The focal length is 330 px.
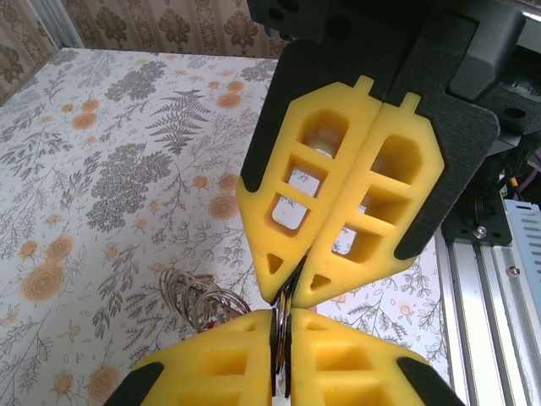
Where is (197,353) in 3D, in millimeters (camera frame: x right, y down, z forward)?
(-16, 31, 67)

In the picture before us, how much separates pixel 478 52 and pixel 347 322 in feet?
0.98

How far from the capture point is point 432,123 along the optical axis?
3.04 inches

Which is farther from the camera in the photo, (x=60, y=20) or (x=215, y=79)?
(x=60, y=20)

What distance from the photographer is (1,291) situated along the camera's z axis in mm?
364

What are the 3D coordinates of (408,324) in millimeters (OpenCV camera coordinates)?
(134, 119, 323)

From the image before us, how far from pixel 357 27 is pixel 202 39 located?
2.253ft

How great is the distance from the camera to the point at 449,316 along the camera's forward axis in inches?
12.88

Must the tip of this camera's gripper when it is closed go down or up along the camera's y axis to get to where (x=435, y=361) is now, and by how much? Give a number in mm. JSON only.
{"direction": "down", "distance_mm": 112}

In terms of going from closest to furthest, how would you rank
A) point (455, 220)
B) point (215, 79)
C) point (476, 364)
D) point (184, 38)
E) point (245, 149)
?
point (476, 364) < point (455, 220) < point (245, 149) < point (215, 79) < point (184, 38)

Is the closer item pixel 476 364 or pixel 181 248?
pixel 476 364

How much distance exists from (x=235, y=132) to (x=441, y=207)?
0.44 m

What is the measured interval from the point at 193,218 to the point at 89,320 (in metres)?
0.16

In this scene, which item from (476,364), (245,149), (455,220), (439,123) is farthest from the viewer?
(245,149)

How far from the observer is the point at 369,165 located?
8.1 centimetres

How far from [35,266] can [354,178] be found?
42.9cm

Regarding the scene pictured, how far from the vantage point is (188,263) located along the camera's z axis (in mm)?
374

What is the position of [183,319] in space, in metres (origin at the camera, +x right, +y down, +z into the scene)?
(-0.092, 0.118, 0.335)

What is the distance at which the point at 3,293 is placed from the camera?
36.2 centimetres

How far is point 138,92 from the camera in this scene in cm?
57.4

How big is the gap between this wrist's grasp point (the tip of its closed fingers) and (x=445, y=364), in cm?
28.4

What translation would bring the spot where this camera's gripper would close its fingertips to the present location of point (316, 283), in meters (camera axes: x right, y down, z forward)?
(0.011, -0.011, 0.002)

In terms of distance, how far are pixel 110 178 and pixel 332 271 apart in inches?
17.44

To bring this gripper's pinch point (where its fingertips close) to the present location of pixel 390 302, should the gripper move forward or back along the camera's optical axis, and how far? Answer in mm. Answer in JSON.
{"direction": "forward", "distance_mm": 244}

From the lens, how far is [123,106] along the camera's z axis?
21.71 inches

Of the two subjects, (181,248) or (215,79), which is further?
(215,79)

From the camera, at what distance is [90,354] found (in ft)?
1.05
